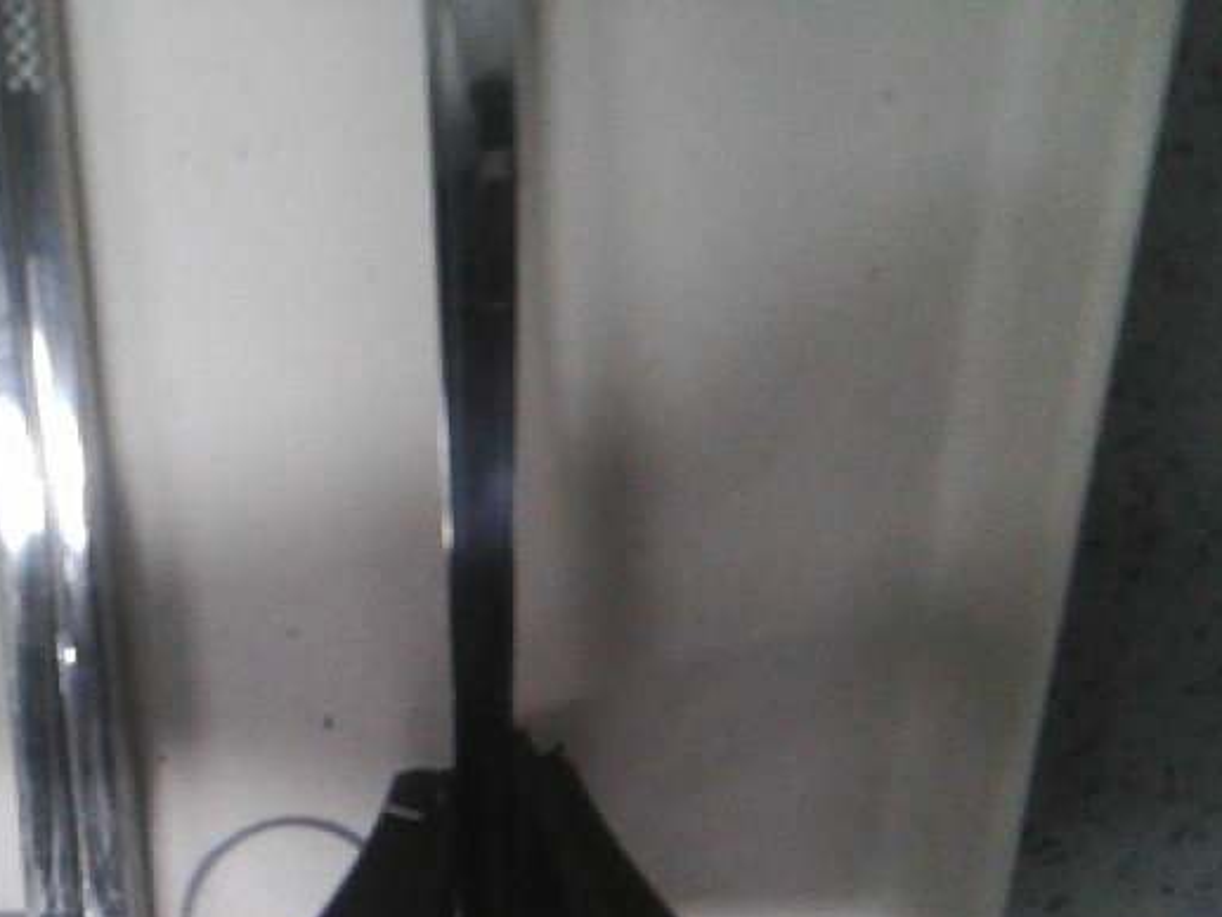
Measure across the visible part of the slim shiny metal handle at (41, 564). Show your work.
Real size ≈ 1.1 cm
Opposite edges: (1, 568), (104, 559)
Size in the image = √((104 - 1)² + (568 - 559)²) = 103 px
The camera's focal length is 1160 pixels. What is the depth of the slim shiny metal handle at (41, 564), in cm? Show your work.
Depth = focal length · real size / size in the image = 1160 · 1.1 / 103 = 12.4 cm
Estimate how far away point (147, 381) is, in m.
0.115
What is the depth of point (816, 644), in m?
0.123
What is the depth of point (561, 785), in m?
0.107
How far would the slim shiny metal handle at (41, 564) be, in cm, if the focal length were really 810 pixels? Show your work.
Depth = focal length · real size / size in the image = 810 · 1.1 / 103 = 8.7 cm
